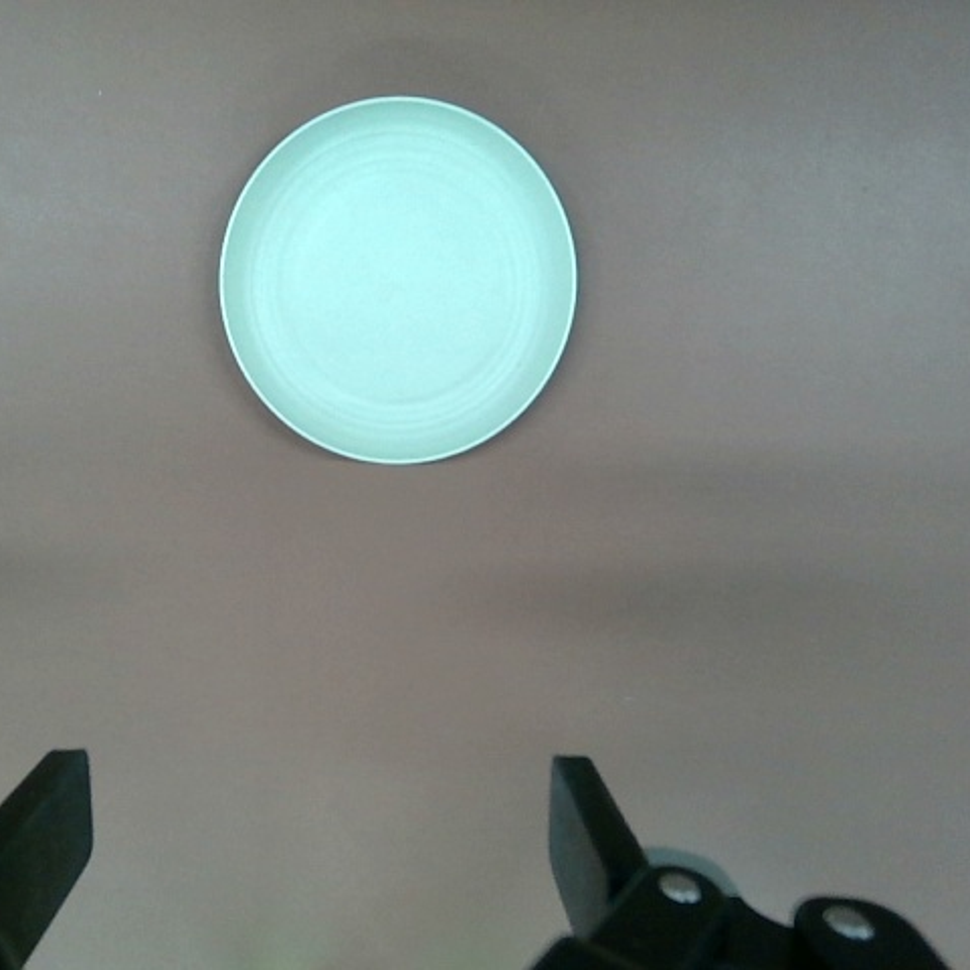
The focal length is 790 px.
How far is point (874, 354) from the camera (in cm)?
52.0
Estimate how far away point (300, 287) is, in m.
0.510
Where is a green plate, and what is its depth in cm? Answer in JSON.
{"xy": [399, 281], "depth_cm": 51.1}
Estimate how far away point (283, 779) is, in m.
0.607
